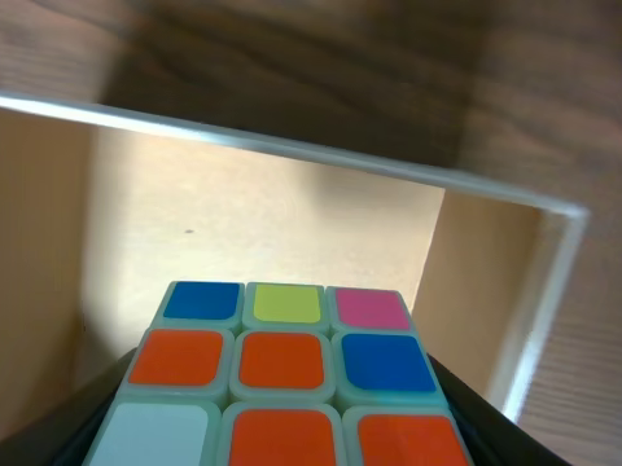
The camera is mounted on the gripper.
* **depth to the point at (55, 426):** 0.06 m
* **distance the point at (473, 141) to the point at (355, 352):** 0.16 m
* **the point at (33, 260) depth from viewpoint:** 0.17 m
* **estimated depth of the point at (355, 352):** 0.08 m
